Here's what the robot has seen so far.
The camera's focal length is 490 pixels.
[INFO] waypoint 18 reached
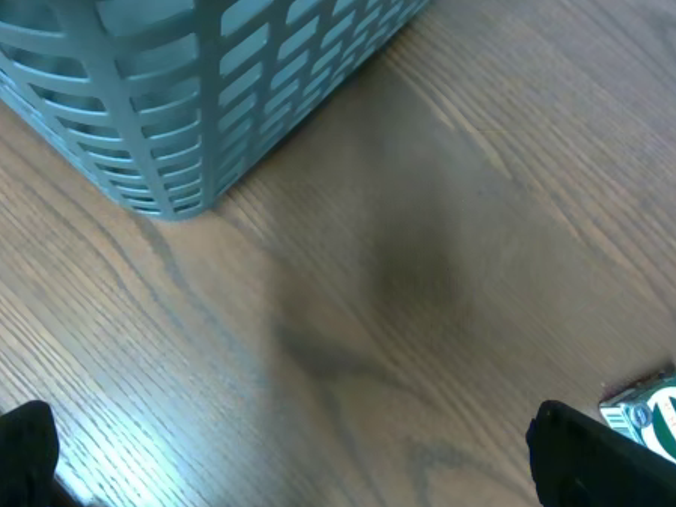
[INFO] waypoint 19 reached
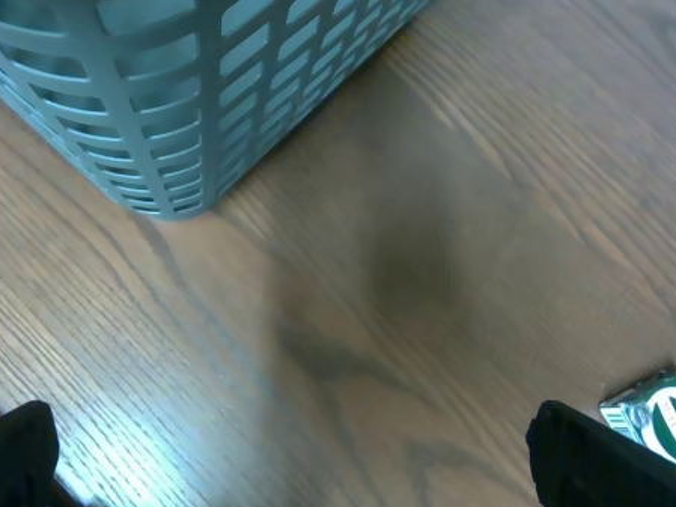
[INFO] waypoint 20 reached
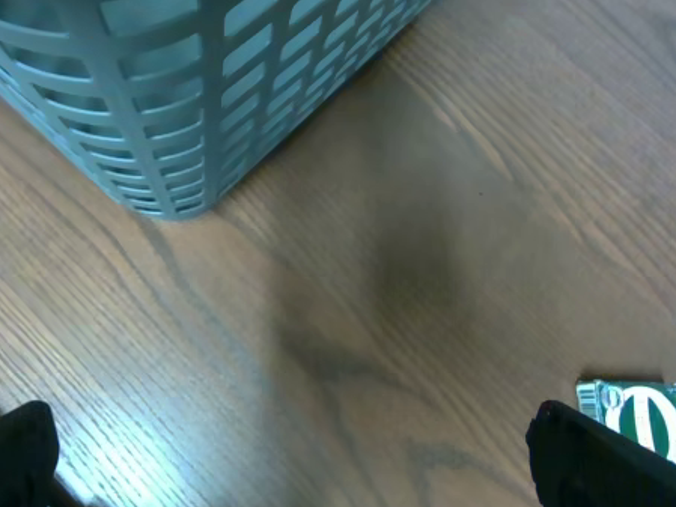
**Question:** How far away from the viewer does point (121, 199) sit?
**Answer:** about 31.2 centimeters

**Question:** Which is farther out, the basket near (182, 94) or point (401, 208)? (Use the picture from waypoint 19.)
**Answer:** point (401, 208)

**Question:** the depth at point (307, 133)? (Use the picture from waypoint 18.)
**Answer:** about 38.3 centimeters

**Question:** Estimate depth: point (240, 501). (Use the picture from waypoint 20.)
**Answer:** about 29.9 centimeters

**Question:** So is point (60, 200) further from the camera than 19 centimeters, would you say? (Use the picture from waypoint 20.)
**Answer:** yes

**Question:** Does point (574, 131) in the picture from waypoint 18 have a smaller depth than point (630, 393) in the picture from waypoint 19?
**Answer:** no

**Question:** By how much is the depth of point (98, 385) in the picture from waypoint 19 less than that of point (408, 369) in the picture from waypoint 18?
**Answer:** 4.6 centimeters

